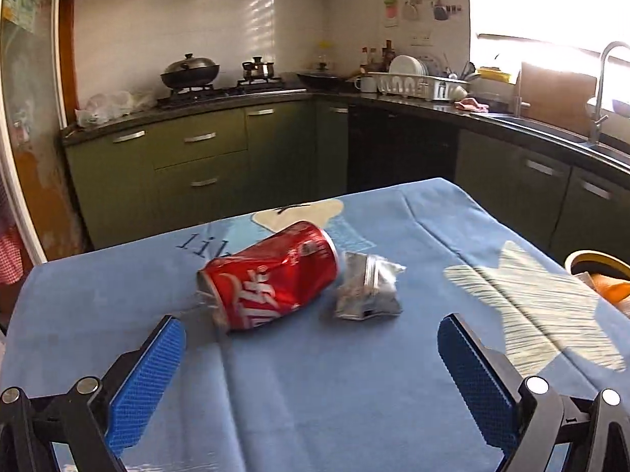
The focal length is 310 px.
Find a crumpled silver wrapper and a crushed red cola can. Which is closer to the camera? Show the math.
Crumpled silver wrapper: pixel (367, 288), depth ≈ 25.5 cm
Crushed red cola can: pixel (269, 282), depth ≈ 23.1 cm
Comparison: 23.1 < 25.5
Closer to the camera: crushed red cola can
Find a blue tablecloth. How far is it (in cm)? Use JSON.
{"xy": [335, 406], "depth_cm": 18.5}
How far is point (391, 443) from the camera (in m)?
0.158
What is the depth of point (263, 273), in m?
0.230
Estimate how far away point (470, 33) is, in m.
1.164
